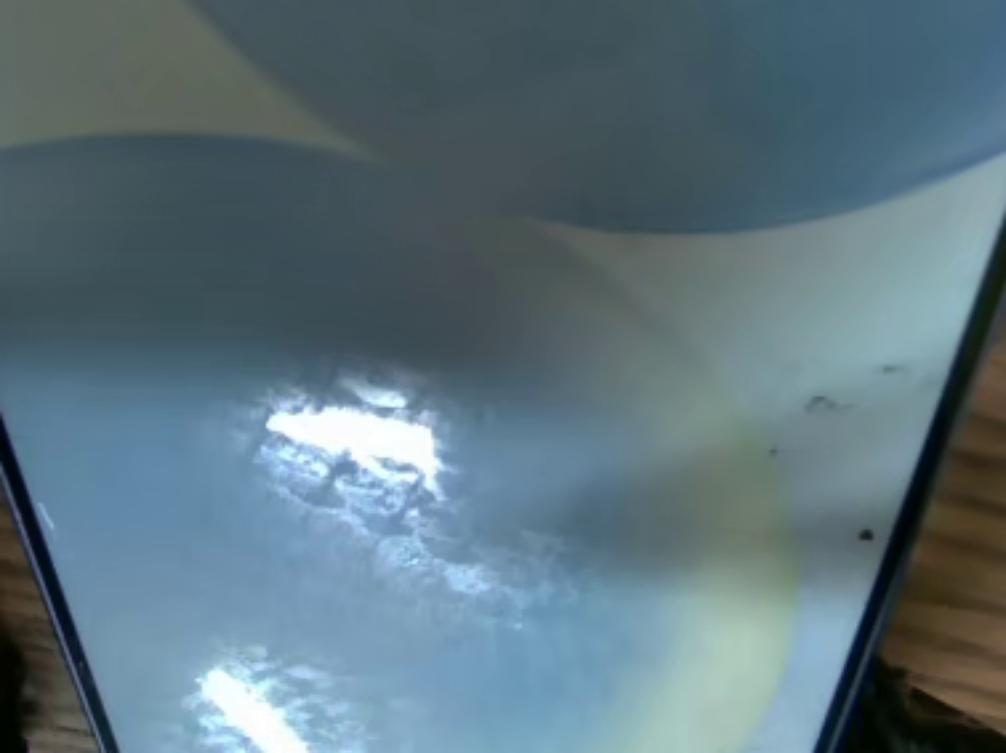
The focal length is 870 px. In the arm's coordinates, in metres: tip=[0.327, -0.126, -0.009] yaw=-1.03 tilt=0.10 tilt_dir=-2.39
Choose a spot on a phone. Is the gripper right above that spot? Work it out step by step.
Phone: pixel (469, 238)
Where the gripper would land: (430, 714)
Error right in the picture ≈ 0.003 m
Error up in the picture ≈ 0.057 m
Picture right, in the arm's axes = (cos(yaw), sin(yaw)) = (cos(-1.03), sin(-1.03)) = (0.515, -0.857)
Picture up, in the arm's axes = (-sin(yaw), cos(yaw)) = (0.857, 0.515)
Move = error right × picture right + error up × picture up = 0.003 × (0.515, -0.857) + 0.057 × (0.857, 0.515) = (0.050, 0.027) m
Goal = tip + move = (0.327, -0.126) + (0.050, 0.027) = (0.377, -0.099) m
Distance to move = √(0.050² + 0.027²) = 0.057 m
Lined up (within 0.02 m)? 0.057 ≥ 0.02, so no
